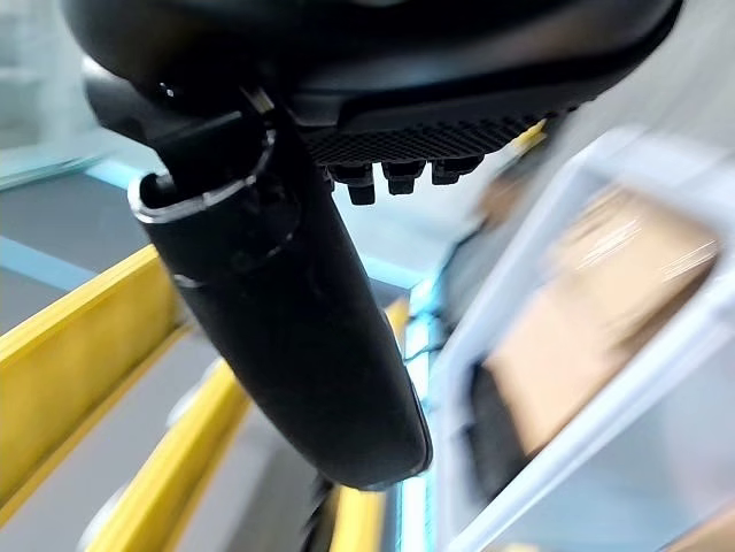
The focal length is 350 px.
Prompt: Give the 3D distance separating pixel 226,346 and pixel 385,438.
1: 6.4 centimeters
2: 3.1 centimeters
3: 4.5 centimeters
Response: 3: 4.5 centimeters

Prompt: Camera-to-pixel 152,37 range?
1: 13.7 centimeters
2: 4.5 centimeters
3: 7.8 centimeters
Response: 2: 4.5 centimeters

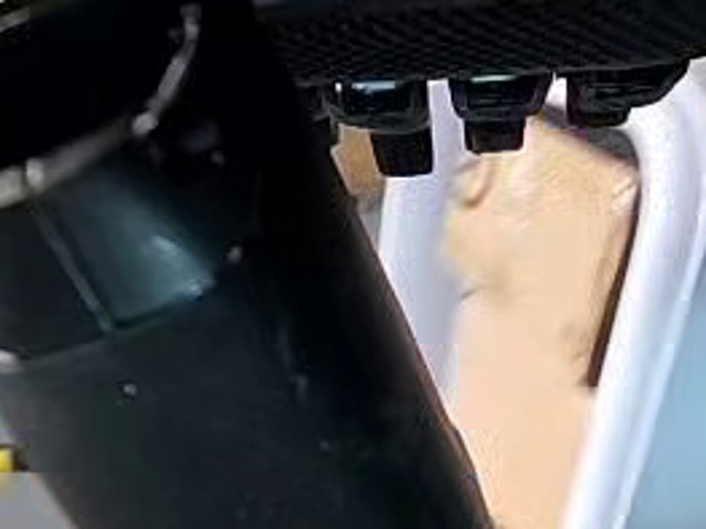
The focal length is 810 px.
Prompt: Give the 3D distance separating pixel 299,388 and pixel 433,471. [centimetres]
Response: 1.9 centimeters

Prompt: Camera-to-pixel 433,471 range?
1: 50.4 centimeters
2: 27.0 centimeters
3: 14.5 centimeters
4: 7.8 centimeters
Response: 4: 7.8 centimeters

